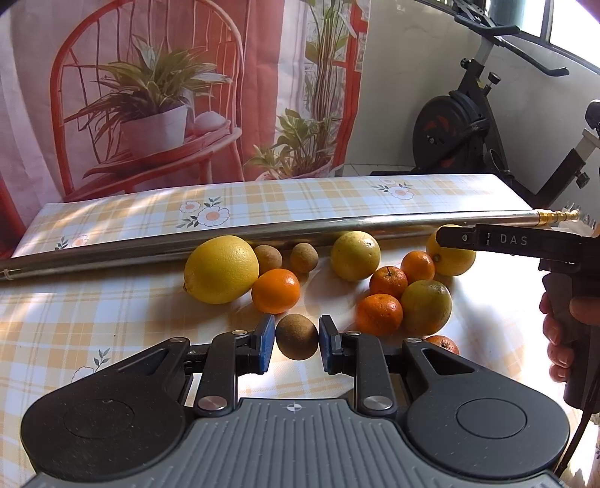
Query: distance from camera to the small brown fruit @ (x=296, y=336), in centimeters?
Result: Depth: 13.6 centimeters.
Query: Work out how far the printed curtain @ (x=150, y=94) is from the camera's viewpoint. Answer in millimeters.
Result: I'd estimate 401 millimeters.
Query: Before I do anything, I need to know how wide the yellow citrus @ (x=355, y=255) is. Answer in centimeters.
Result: I'd say 4.8 centimeters.
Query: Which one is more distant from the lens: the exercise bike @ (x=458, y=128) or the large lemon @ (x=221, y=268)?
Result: The exercise bike lies farther out.
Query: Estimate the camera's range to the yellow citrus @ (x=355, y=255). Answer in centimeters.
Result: It's about 24.5 centimeters away.
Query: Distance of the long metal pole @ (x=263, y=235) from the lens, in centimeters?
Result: Depth: 26.3 centimeters.
